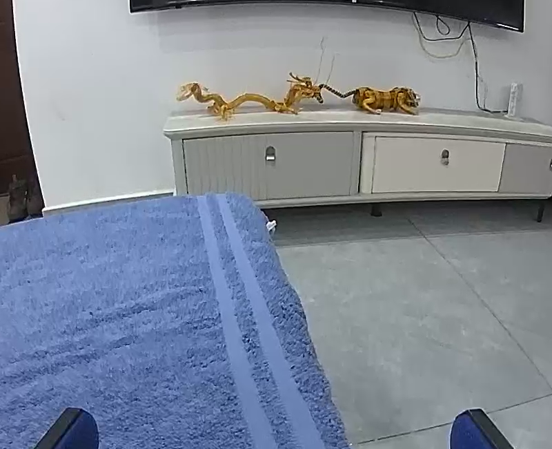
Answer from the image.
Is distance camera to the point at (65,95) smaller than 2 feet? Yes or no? No
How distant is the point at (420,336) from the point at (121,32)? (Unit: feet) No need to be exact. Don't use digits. Five feet
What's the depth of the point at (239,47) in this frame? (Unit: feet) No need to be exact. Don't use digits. Five feet
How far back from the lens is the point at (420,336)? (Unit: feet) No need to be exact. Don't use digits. Three feet
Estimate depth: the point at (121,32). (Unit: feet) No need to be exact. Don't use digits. Five feet
